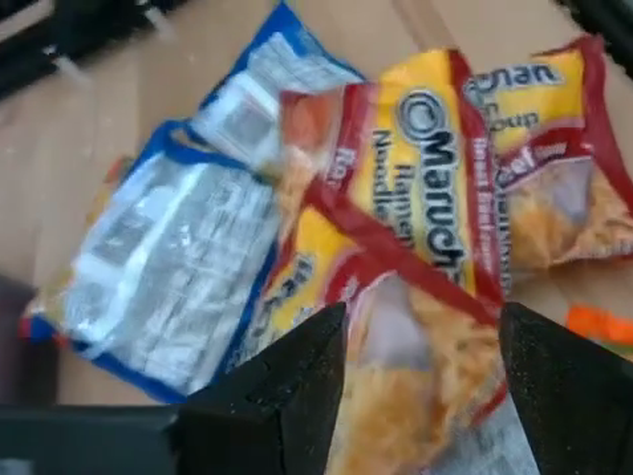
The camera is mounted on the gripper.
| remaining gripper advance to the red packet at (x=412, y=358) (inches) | 0.6 |
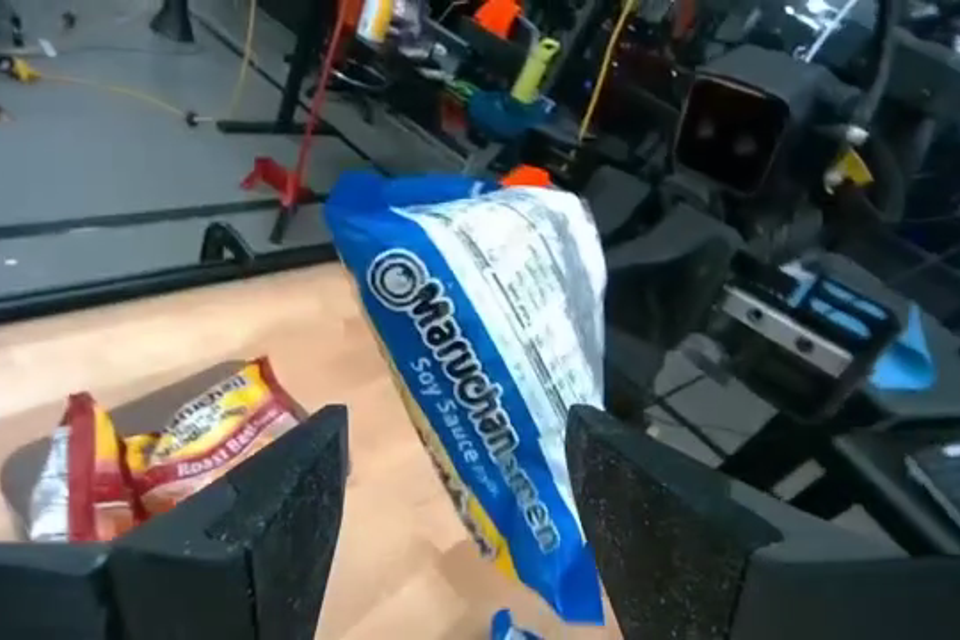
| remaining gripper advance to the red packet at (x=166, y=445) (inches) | 9.5 |
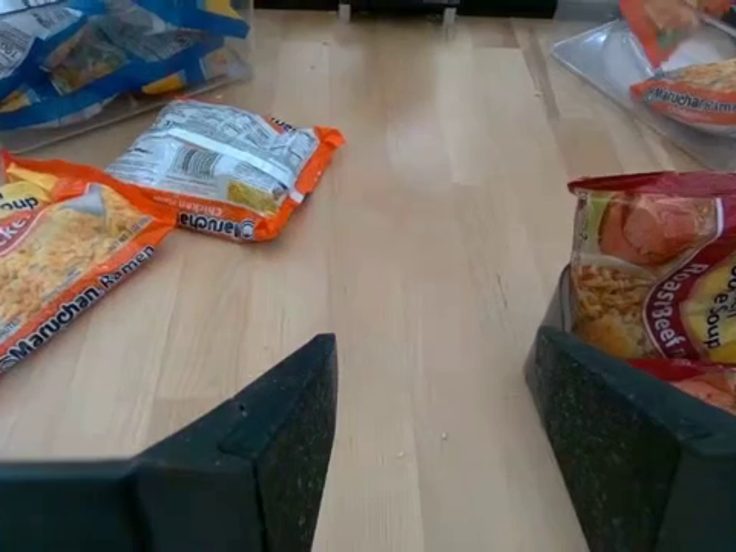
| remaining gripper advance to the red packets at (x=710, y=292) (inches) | 4.3 |
